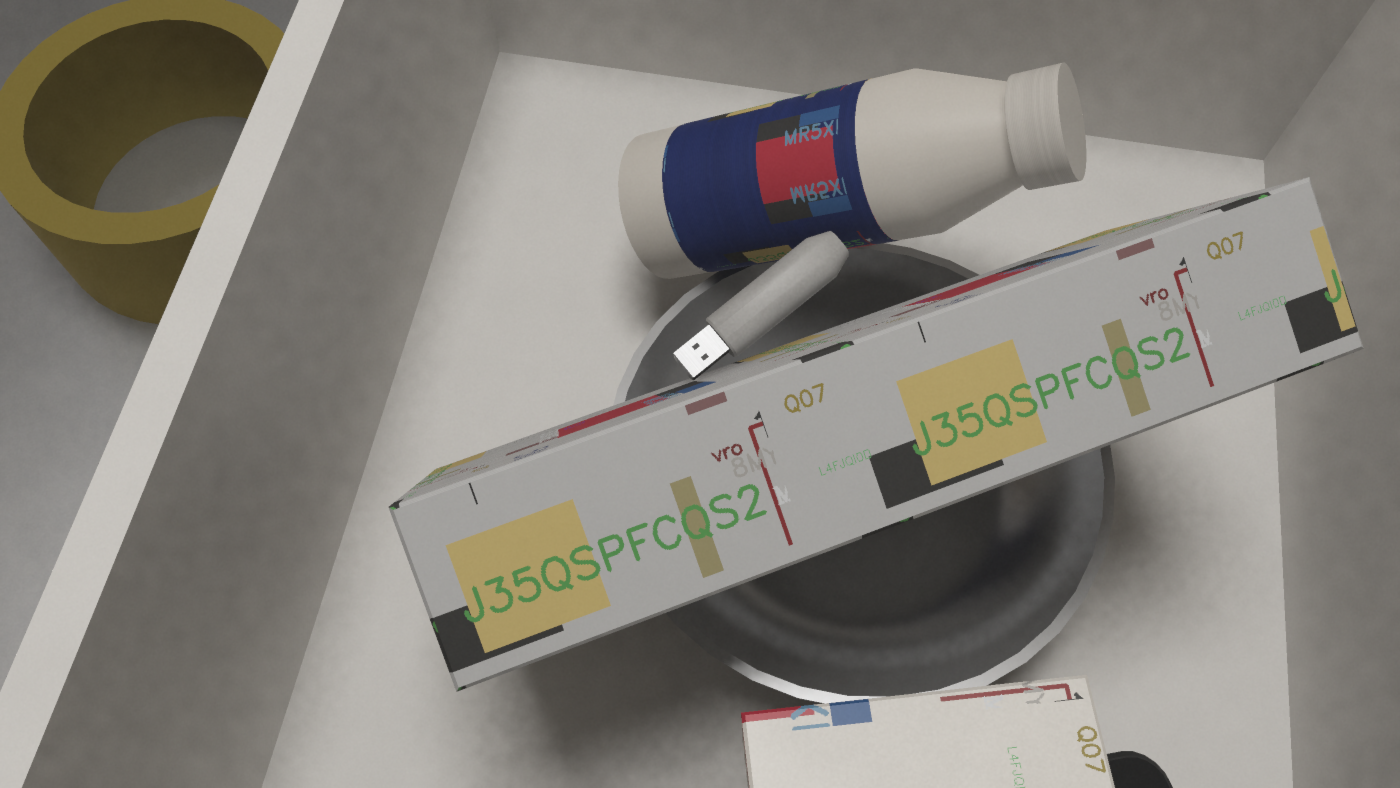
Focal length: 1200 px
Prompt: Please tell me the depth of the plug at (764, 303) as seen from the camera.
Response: 12 in.

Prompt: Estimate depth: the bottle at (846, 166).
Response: 12 in.

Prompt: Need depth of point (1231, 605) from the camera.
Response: 14 in.

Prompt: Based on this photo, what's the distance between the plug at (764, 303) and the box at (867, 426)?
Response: 3 in.

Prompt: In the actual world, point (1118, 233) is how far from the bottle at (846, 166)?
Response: 3 in.

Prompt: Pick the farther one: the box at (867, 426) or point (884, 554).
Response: Point (884, 554).

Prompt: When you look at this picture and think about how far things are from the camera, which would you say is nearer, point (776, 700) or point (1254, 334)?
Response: Point (1254, 334).

